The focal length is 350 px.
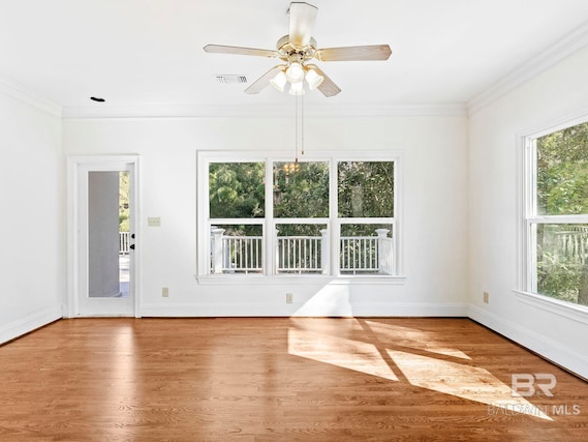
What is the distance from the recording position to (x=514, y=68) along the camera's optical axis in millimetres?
3440

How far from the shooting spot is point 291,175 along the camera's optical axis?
4.56 meters

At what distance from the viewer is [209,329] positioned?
3929 mm

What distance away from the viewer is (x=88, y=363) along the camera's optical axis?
9.76 feet

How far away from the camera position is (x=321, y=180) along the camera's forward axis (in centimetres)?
455

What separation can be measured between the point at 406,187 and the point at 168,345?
3.30 metres

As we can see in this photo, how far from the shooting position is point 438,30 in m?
2.70

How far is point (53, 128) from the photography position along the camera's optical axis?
13.9ft

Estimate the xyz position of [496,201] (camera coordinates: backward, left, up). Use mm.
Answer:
(-3937, -2233, 216)

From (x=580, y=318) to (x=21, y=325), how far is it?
5.26 meters

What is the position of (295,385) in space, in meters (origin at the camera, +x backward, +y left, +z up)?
(-2.59, -0.01, -1.21)

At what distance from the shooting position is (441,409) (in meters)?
2.30

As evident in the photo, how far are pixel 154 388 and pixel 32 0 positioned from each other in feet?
9.04

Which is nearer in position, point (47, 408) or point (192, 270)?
point (47, 408)

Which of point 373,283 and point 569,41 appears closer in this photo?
point 569,41

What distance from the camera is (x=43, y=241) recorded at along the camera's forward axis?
408 cm

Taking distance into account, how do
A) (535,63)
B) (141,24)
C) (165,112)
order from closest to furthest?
1. (141,24)
2. (535,63)
3. (165,112)

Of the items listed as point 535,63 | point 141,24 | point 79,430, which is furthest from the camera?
point 535,63

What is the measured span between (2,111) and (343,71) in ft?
11.4

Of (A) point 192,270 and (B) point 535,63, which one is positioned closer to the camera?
(B) point 535,63

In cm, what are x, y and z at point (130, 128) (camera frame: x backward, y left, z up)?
(-441, 209, 117)

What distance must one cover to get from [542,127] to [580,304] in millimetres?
1556

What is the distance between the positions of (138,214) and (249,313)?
188cm
